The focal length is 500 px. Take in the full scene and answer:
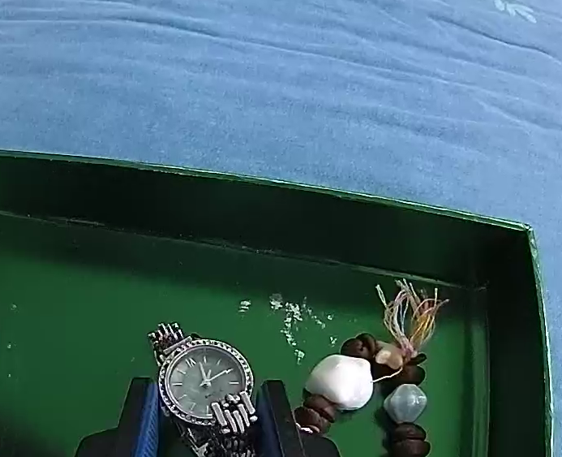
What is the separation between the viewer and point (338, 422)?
13.1 cm

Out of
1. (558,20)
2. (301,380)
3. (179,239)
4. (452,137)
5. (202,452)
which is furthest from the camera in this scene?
(558,20)

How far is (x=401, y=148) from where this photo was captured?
0.205 metres

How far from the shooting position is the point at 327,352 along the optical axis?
0.143 m

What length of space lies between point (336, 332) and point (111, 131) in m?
0.124

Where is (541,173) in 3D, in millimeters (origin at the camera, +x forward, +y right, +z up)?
(205, 119, 26)

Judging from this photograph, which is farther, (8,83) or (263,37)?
(263,37)

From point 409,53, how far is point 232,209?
163 mm

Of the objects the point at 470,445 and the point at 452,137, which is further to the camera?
the point at 452,137

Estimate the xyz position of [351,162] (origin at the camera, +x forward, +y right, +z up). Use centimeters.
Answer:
(19.6, 2.8, 2.6)

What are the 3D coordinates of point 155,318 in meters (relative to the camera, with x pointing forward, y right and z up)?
(0.146, -0.038, -0.027)

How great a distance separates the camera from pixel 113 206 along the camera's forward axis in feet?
0.507

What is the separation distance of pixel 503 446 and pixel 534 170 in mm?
133

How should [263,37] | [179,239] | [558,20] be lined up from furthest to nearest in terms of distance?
[558,20] > [263,37] > [179,239]

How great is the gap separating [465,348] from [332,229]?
5.6 cm

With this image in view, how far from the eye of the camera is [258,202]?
14.5cm

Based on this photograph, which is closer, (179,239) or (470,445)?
(470,445)

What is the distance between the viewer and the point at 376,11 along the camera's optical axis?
0.283 meters

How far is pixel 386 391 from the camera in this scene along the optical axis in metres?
0.136

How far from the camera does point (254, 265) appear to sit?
158mm

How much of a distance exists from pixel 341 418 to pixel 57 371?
3.31 inches

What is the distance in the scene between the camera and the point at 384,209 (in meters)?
0.139

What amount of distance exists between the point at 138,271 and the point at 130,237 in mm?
13
